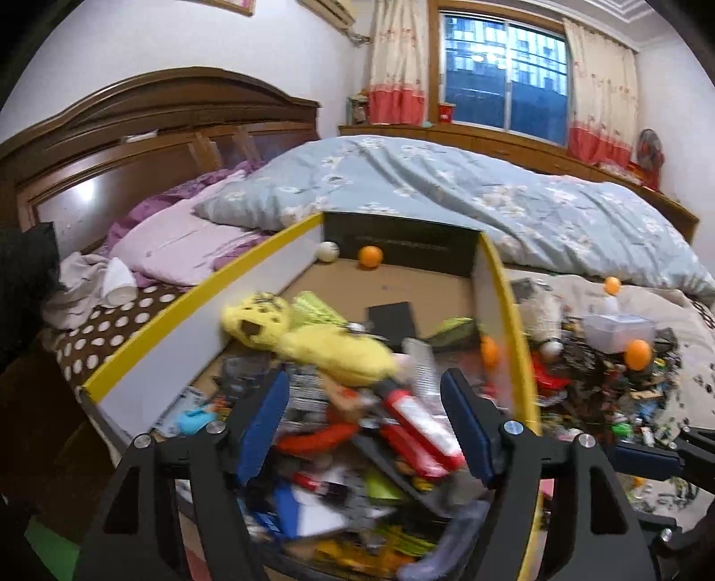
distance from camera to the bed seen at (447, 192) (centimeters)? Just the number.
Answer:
63.6
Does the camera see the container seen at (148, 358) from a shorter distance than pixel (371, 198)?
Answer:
Yes.
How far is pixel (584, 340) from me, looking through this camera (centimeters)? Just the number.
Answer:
29.0
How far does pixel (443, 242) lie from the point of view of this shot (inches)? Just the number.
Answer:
18.5
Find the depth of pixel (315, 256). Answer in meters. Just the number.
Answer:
0.519
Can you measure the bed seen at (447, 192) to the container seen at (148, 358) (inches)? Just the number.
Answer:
27.2
